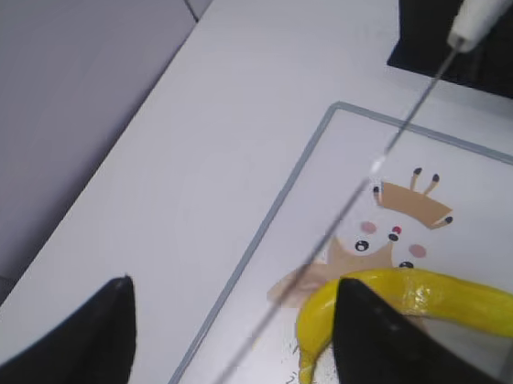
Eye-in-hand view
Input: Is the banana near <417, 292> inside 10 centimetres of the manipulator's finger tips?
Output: no
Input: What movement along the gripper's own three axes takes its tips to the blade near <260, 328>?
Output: 2.8 centimetres right, 17.5 centimetres down and 22.3 centimetres forward, relative to the hand.
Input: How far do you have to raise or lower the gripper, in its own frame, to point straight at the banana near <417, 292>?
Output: For the arm to point straight at the banana near <417, 292>, its up/down shift in the gripper's own frame is 11.2 centimetres down.
